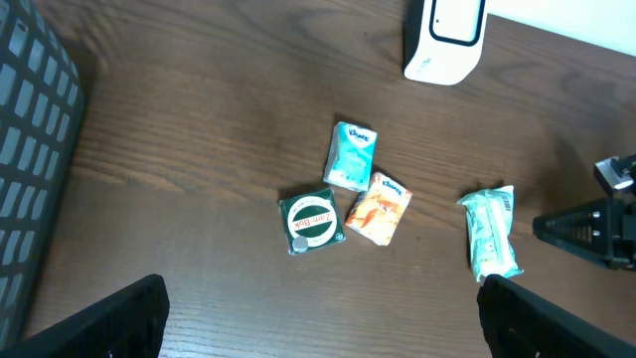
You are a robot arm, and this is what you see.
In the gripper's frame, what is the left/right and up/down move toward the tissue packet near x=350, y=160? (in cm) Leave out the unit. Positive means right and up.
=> 3.4, -7.3
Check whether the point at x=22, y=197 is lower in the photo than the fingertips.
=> No.
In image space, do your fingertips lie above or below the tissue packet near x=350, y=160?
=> Below.
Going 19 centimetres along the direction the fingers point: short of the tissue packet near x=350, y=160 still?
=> Yes.
